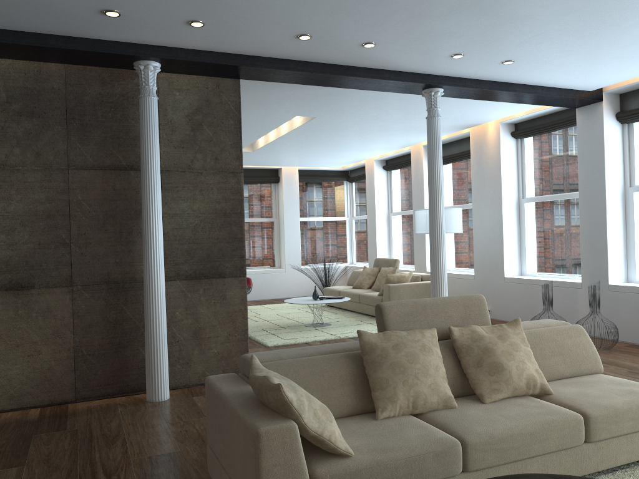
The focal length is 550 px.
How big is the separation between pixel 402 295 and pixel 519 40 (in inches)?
185

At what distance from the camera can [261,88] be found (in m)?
6.02

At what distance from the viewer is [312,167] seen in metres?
13.0

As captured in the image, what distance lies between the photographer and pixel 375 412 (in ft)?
9.43

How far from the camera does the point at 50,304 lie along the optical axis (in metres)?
4.67

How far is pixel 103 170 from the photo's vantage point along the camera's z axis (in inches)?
191

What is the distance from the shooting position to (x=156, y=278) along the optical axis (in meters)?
4.72

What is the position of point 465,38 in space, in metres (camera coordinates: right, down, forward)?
(1.23, -1.70, 4.69)

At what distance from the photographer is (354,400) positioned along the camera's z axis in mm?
2958

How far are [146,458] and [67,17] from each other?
10.2ft

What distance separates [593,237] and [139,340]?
544 centimetres

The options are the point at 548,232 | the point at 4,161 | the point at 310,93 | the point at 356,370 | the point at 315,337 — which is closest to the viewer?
the point at 356,370

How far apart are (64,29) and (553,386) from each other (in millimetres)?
4276

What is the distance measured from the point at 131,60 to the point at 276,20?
1.36 metres

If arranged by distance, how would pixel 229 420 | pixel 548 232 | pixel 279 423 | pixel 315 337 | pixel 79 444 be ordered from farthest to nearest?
1. pixel 548 232
2. pixel 315 337
3. pixel 79 444
4. pixel 229 420
5. pixel 279 423

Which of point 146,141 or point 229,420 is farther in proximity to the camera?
point 146,141

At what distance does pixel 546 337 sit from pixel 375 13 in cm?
260

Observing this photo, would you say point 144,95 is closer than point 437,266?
Yes

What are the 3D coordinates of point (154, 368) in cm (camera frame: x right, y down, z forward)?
(-140, 109, 470)

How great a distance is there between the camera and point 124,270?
4904 mm

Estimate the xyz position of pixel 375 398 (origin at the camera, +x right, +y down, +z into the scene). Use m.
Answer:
(0.29, 0.84, 2.91)

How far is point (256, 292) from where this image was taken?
1242 cm

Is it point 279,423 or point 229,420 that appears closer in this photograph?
point 279,423
